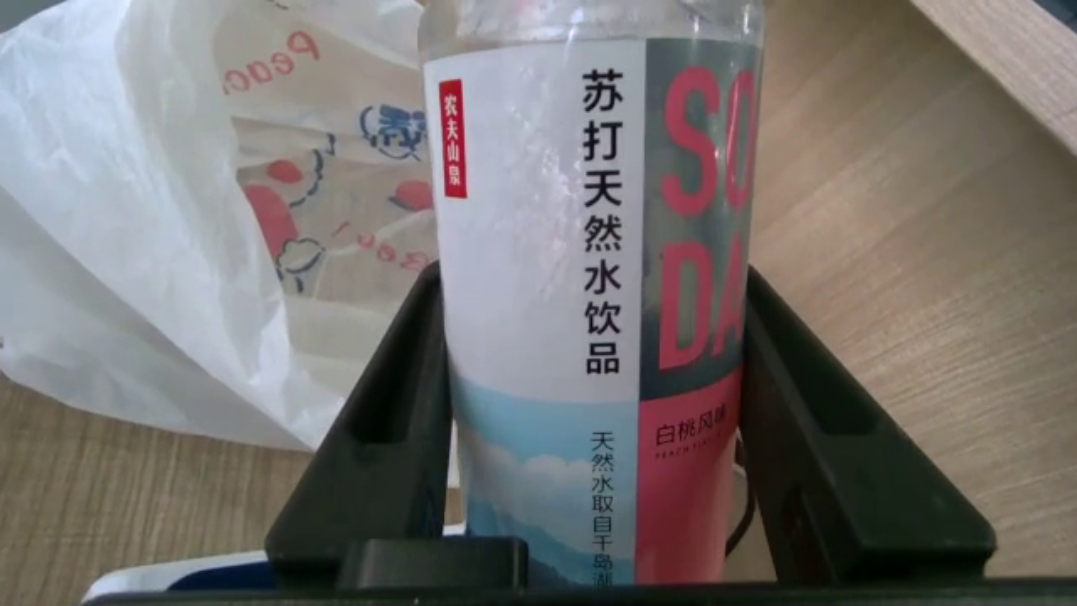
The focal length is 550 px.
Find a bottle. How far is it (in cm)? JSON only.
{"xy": [593, 93], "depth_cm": 7.0}
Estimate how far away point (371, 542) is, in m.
0.062
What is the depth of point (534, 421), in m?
0.085
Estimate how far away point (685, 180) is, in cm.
7.5
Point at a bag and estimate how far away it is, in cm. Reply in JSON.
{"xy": [219, 243], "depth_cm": 18.5}
